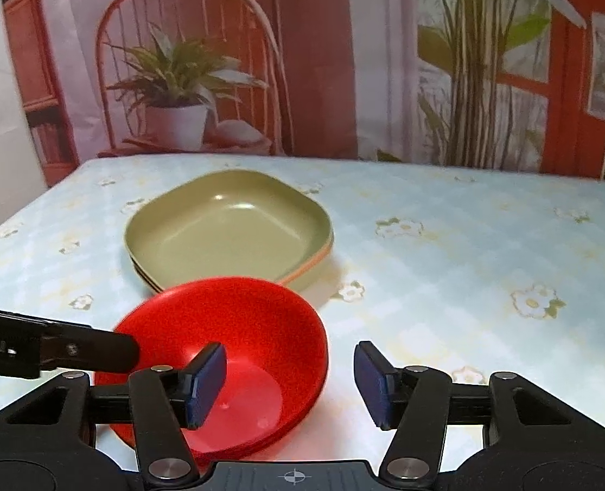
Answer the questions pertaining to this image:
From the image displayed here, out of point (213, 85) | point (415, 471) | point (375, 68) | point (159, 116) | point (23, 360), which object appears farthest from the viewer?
point (159, 116)

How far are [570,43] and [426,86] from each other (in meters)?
0.224

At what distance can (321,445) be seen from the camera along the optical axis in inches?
7.74

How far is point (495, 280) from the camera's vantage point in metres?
0.296

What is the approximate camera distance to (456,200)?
1.357ft

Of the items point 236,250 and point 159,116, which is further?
point 159,116

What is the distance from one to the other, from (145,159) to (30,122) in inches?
20.25

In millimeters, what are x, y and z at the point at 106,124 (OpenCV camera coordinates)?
(-415, -259, 765)

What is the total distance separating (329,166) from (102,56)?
528 millimetres

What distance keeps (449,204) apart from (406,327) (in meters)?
0.193

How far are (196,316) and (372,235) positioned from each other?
205 mm

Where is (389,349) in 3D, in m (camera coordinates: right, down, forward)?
(0.056, 0.067, 0.251)

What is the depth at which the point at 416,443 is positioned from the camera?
0.062 m

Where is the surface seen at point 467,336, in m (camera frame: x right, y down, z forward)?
(0.111, 0.060, 0.252)

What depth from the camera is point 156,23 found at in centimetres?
59.8

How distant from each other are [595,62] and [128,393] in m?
0.609

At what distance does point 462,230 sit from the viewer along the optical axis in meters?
0.363

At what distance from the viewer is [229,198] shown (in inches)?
14.41

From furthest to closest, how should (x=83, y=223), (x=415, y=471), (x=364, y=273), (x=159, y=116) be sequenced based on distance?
(x=159, y=116) > (x=83, y=223) > (x=364, y=273) > (x=415, y=471)

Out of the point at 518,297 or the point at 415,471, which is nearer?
the point at 415,471

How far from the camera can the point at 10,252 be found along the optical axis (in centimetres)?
40.7

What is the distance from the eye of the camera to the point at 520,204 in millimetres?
395

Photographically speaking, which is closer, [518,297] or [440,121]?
[518,297]
